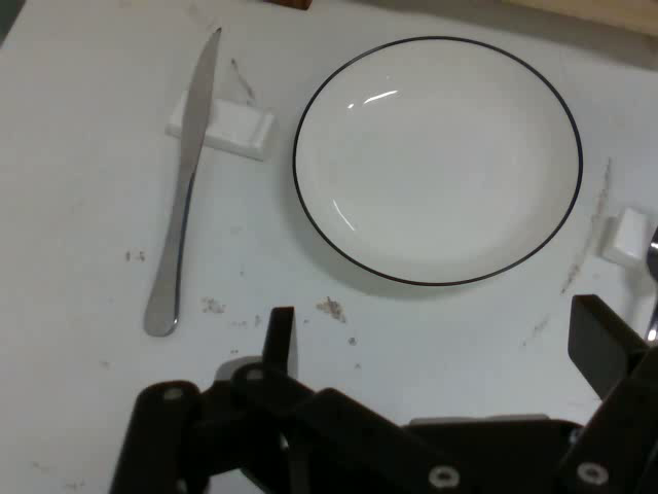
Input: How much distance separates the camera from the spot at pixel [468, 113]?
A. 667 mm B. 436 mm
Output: B. 436 mm
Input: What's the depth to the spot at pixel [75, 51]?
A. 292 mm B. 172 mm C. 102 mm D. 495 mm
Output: D. 495 mm
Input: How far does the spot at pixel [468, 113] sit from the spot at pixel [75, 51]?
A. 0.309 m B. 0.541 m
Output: A. 0.309 m
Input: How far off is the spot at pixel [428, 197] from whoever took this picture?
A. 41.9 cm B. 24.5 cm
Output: A. 41.9 cm
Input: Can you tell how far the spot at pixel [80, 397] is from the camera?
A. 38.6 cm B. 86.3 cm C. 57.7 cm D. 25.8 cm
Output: A. 38.6 cm
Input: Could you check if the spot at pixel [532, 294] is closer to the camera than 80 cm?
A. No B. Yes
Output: B. Yes
